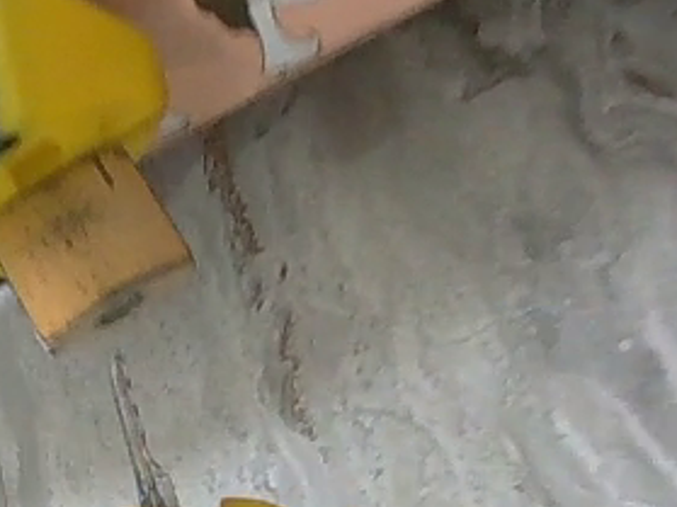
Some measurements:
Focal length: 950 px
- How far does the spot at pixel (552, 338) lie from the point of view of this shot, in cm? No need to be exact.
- Approx. 20 centimetres.
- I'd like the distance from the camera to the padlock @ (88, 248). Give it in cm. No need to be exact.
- Approx. 16 centimetres.
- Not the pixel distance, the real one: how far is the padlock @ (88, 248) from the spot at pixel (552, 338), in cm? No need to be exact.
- Approx. 10 centimetres.
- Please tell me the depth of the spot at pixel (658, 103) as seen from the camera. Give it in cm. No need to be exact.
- Approx. 21 centimetres.
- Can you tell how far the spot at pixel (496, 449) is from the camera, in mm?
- Approx. 202 millimetres.
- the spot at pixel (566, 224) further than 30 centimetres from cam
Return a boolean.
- False
